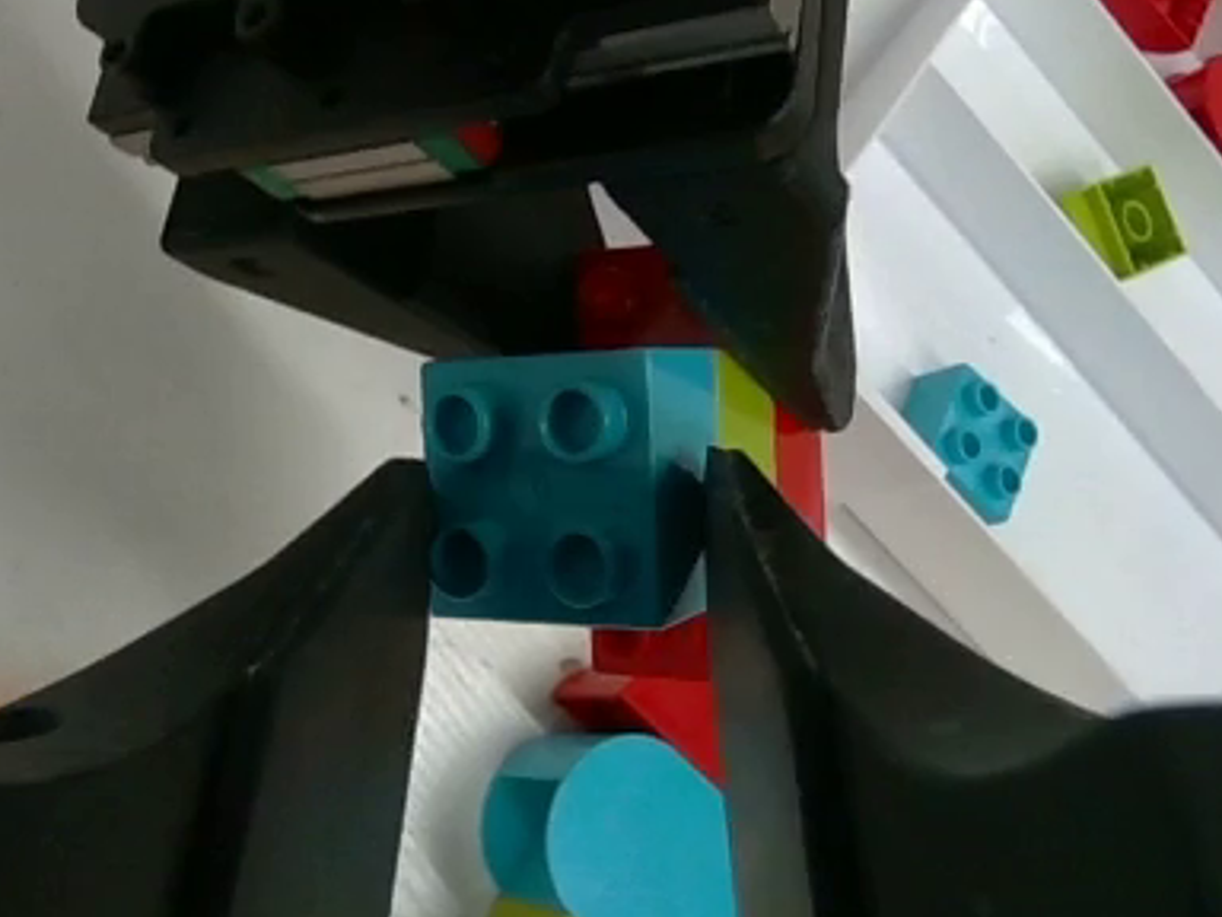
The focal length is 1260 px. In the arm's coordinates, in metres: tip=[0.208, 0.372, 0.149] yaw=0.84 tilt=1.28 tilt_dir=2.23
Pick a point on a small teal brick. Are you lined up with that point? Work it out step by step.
Small teal brick: at (981, 437)
Spot straight below the gripper: (566, 483)
Offset right in the image ≈ 0.178 m
Offset up in the image ≈ 0.052 m
Image right, in the arm's axes = (cos(yaw), sin(yaw)) = (cos(0.84), sin(0.84)) = (0.667, 0.745)
Image up, in the arm's axes = (-sin(yaw), cos(yaw)) = (-0.745, 0.667)
Move = offset right × image right + offset up × image up = 0.178 × (0.667, 0.745) + 0.052 × (-0.745, 0.667) = (0.080, 0.167) m
Target = tip + move = (0.208, 0.372) + (0.080, 0.167) = (0.288, 0.539) m
Length of the move = √(0.080² + 0.167²) = 0.185 m
Lined up (within 0.02 m)? 0.185 ≥ 0.02, so no
